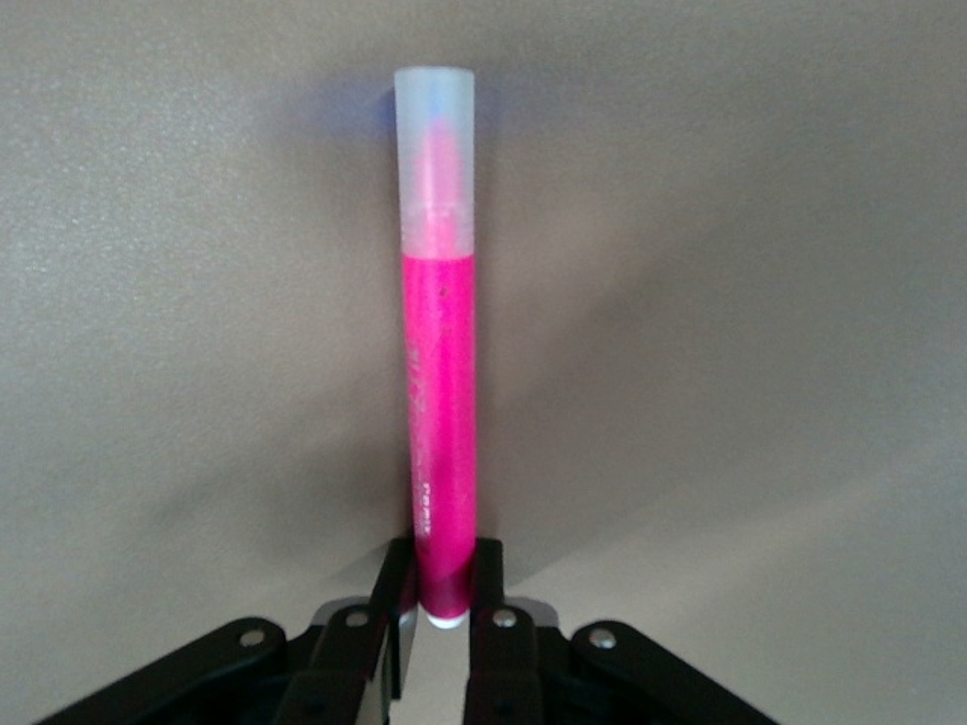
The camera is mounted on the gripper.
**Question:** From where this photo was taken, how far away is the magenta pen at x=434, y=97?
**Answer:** 10 cm

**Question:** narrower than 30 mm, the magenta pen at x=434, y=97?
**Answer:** yes

